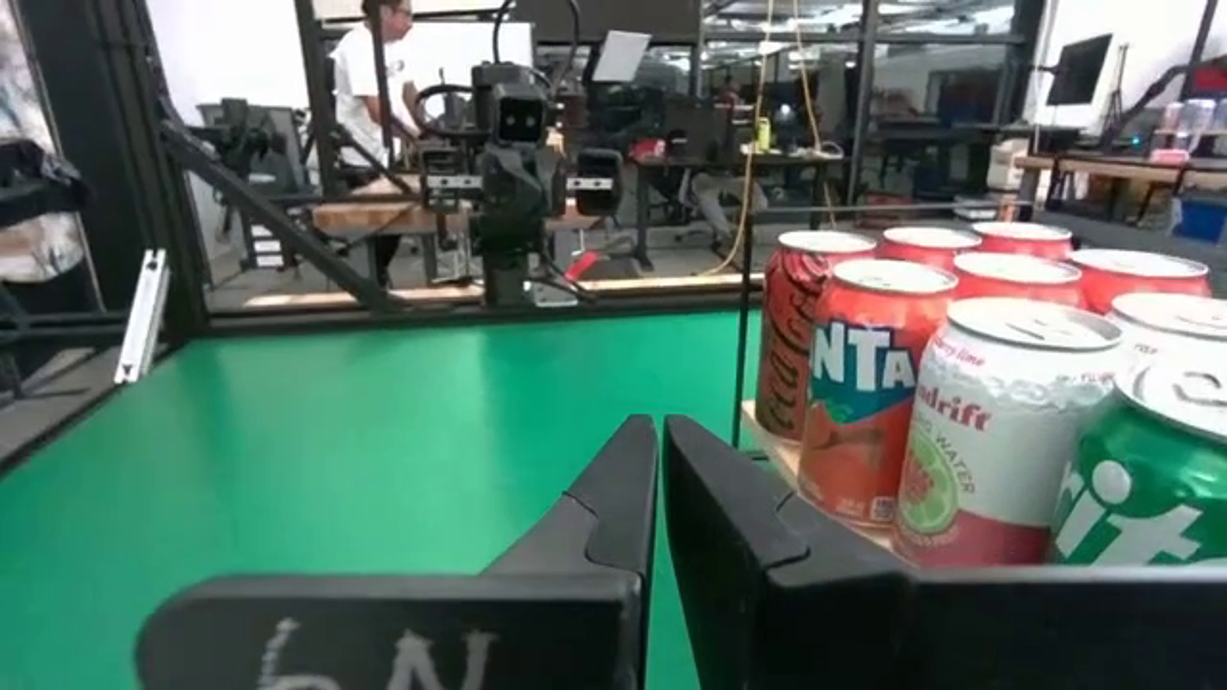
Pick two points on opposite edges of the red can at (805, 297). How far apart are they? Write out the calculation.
Actual span ~ 13.0 cm
Edges: (757, 419), (831, 231)
Apparent span = sqrt((831 - 757)**2 + (419 - 231)**2) = 202 px
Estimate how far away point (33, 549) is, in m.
0.388
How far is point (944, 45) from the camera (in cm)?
412.7
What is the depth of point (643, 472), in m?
0.081
